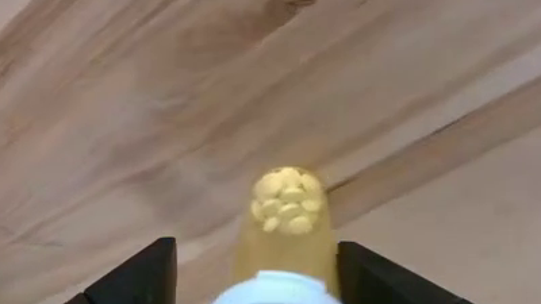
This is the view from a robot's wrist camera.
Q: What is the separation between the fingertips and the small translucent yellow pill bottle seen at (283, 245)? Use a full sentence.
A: The Euclidean distance from the gripper fingertips to the small translucent yellow pill bottle seen at (283, 245) is 1.9 cm.
